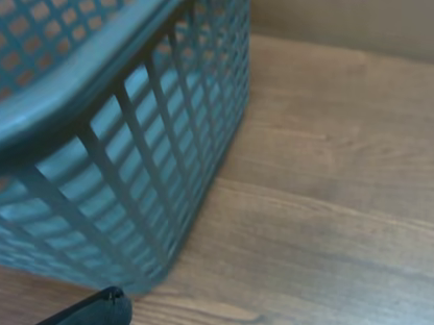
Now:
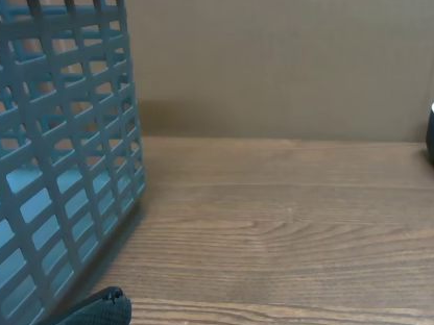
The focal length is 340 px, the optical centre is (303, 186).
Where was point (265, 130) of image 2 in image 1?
[342, 39]
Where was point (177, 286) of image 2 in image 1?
[273, 180]
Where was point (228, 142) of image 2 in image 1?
[308, 48]
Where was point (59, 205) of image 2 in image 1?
[212, 127]
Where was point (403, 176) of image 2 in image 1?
out of view
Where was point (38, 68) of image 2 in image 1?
[208, 41]
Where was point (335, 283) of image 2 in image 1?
[380, 196]
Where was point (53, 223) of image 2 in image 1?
[209, 139]
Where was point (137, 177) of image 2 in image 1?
[244, 93]
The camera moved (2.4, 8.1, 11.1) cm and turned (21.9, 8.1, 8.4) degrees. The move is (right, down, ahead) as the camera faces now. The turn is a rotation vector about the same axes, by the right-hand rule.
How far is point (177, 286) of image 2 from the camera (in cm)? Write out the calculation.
In image 1: (273, 180)
Lens distortion: small
Without the rotation = (273, 180) rotated by (-21.9, -8.1, -8.4) degrees = (229, 326)
Disparity in x = 229 − 177 = 52 px
Pixels from centre = 229 − 303 = -74 px
Depth = (focal length × move right − pixels from centre × move ahead) / disparity = (340 × 2.4 − (-74) × 11.1) / 52 = (816 − (-821.4)) / 52 = 1637.4 / 52 = 31.5 cm
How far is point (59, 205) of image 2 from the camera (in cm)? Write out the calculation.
In image 1: (212, 127)
Lens distortion: small
Without the rotation = (212, 127) rotated by (-21.9, -8.1, -8.4) degrees = (157, 278)
Disparity in x = 157 − 59 = 98 px
Pixels from centre = 157 − 303 = -146 px
Depth = (focal length × move right − pixels from centre × move ahead) / disparity = (340 × 2.4 − (-146) × 11.1) / 98 = (816 − (-1620.6)) / 98 = 2436.6 / 98 = 24.9 cm
